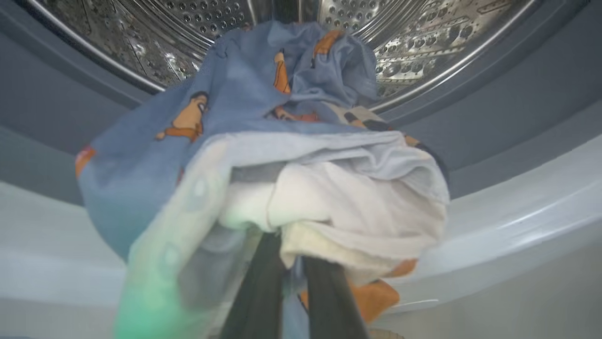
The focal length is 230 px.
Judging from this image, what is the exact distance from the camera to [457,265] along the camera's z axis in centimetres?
17.1

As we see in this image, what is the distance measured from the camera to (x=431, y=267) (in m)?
0.180

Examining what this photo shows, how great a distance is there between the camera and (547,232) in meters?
0.144

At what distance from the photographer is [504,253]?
15.8 cm

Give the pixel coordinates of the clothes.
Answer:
[263, 141]
